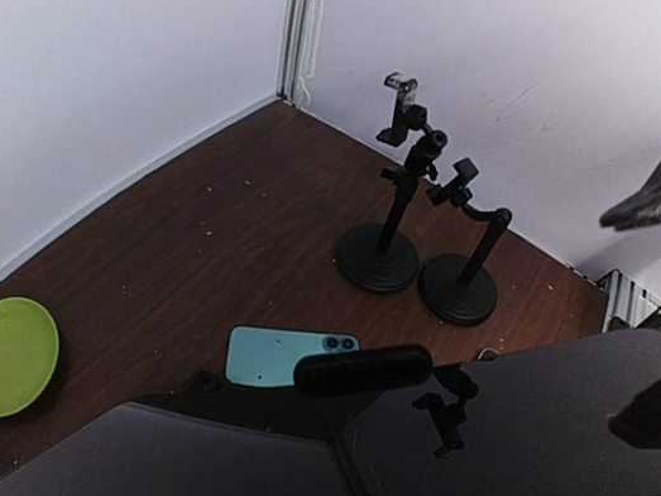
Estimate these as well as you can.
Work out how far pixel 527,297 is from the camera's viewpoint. 57.1 cm
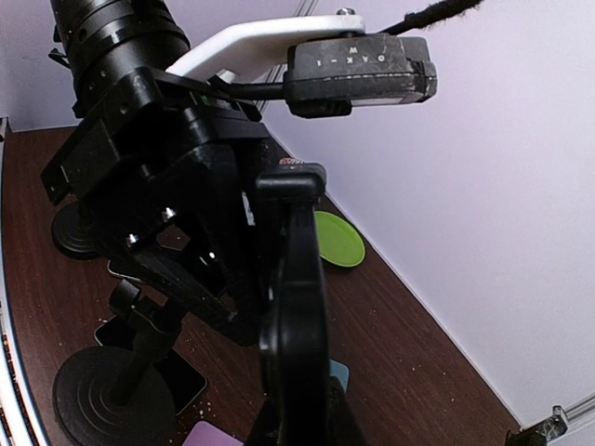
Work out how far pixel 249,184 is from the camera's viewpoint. 12.5 cm
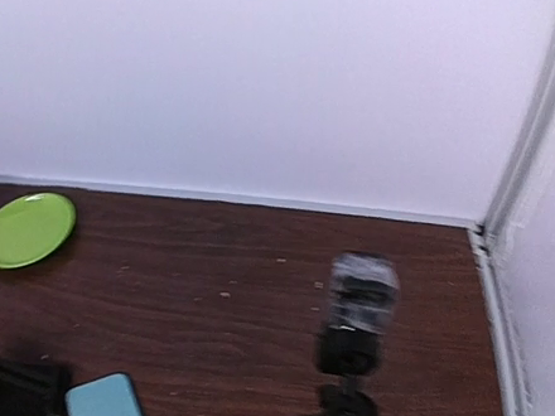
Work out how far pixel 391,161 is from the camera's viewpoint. 57.4 cm
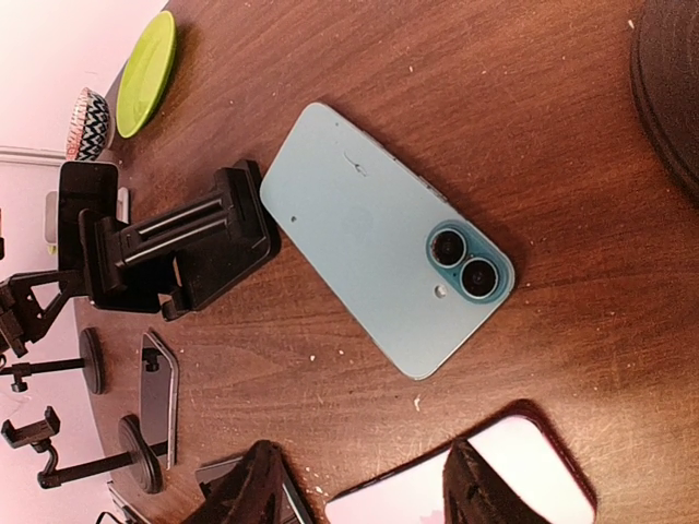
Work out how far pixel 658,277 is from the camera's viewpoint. 10.5 cm
